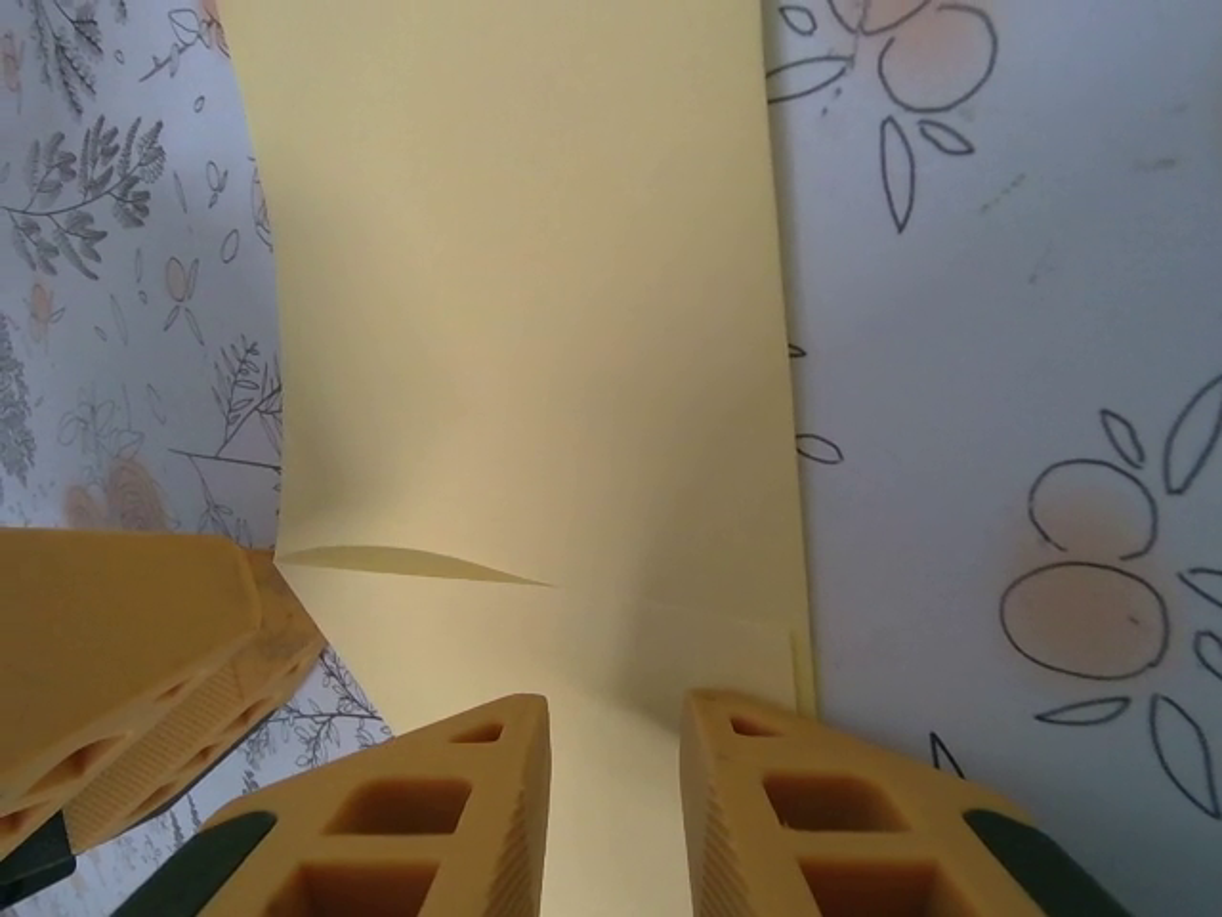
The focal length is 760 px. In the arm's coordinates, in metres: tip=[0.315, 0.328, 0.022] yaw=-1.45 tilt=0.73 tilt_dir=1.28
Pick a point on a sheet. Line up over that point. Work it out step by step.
Sheet: at (518, 287)
Going straight down, the gripper lands at: (650, 709)
Offset right in the image ≈ -0.021 m
Offset up in the image ≈ 0.055 m
Image right, in the arm's axes = (cos(yaw), sin(yaw)) = (cos(-1.45), sin(-1.45)) = (0.121, -0.993)
Image up, in the arm's axes = (-sin(yaw), cos(yaw)) = (0.993, 0.121)
Move = offset right × image right + offset up × image up = -0.021 × (0.121, -0.993) + 0.055 × (0.993, 0.121) = (0.052, 0.028) m
Goal = tip + move = (0.315, 0.328) + (0.052, 0.028) = (0.367, 0.356) m
Length of the move = √(0.052² + 0.028²) = 0.059 m
Lined up already (within 0.02 m)? 0.059 ≥ 0.02, so no
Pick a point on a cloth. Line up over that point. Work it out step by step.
Cloth: at (650, 363)
Going straight down, the gripper lands at: (650, 709)
Offset right in the image ≈ 0.000 m
Offset up in the image ≈ 0.045 m
Image right, in the arm's axes = (cos(yaw), sin(yaw)) = (cos(-1.45), sin(-1.45)) = (0.121, -0.993)
Image up, in the arm's axes = (-sin(yaw), cos(yaw)) = (0.993, 0.121)
Move = offset right × image right + offset up × image up = 0.000 × (0.121, -0.993) + 0.045 × (0.993, 0.121) = (0.045, 0.005) m
Goal = tip + move = (0.315, 0.328) + (0.045, 0.005) = (0.360, 0.333) m
Length of the move = √(0.045² + 0.005²) = 0.045 m
Lined up already (within 0.02 m)? 0.045 ≥ 0.02, so no
